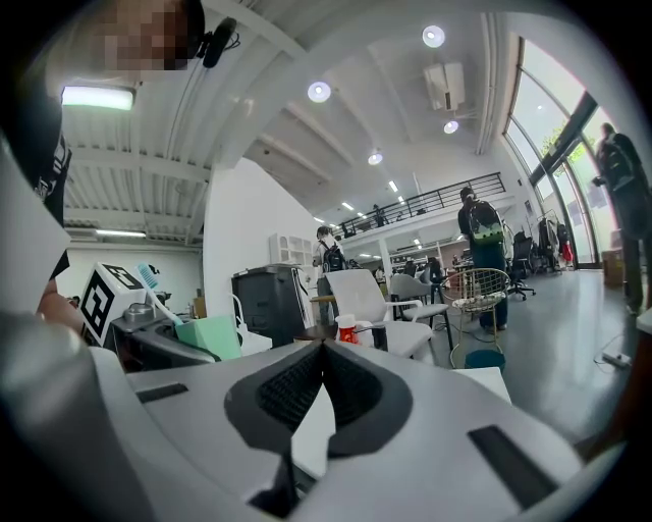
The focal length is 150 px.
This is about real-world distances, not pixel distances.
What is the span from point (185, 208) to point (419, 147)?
24.891 ft

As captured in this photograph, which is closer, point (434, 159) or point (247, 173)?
point (247, 173)

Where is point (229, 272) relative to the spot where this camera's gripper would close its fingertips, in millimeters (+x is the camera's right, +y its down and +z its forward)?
(-963, 45, 1305)

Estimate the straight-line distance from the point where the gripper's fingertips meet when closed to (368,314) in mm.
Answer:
1061

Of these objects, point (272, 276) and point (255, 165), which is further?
point (255, 165)

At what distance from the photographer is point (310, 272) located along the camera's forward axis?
3.284 m

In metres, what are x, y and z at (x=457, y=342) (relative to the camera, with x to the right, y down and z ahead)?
(1.329, 0.794, 1.160)

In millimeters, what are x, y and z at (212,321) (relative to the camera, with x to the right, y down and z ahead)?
(-103, 54, 117)

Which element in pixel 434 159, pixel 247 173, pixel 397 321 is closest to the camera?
pixel 397 321

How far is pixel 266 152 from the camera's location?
448.5 centimetres

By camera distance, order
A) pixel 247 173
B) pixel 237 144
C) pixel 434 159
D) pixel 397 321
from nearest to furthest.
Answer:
1. pixel 397 321
2. pixel 237 144
3. pixel 247 173
4. pixel 434 159

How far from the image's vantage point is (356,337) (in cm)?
46.8

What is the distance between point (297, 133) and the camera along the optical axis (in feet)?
13.823

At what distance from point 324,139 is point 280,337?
6001 mm

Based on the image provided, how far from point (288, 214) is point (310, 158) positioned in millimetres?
3599

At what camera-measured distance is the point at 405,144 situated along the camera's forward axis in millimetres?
4715

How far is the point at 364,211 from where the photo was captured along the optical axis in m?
6.932

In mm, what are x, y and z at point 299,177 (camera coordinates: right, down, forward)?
(-1119, -3585, 5948)

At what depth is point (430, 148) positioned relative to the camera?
4358 mm

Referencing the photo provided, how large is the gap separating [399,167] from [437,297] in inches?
241.30

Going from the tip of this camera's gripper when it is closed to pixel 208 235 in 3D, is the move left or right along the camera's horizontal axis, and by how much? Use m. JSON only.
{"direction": "left", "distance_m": 1.156}

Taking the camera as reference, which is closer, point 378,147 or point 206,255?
point 206,255

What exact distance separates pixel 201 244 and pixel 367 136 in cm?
632.1

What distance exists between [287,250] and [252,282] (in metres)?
1.649

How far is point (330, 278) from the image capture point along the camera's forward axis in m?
1.048

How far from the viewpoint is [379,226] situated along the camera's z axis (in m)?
5.964

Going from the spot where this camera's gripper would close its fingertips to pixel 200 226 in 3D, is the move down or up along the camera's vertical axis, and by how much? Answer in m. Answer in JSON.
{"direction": "up", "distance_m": 0.801}
